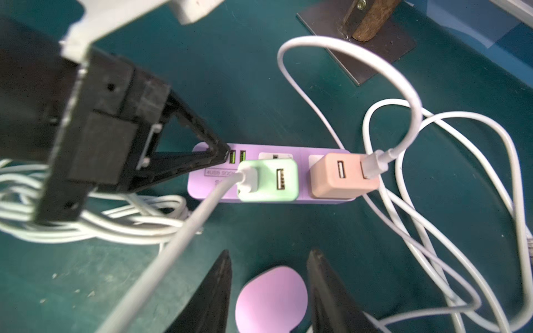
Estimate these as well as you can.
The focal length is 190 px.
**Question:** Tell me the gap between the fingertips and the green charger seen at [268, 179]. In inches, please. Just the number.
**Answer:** 1.9

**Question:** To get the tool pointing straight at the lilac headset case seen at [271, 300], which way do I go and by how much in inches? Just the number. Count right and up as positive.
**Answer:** (-0.1, -3.2)

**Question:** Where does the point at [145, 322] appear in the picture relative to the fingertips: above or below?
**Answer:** below

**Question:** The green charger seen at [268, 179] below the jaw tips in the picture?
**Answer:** no

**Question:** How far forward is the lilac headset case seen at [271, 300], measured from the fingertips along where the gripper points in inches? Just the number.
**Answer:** 1.1

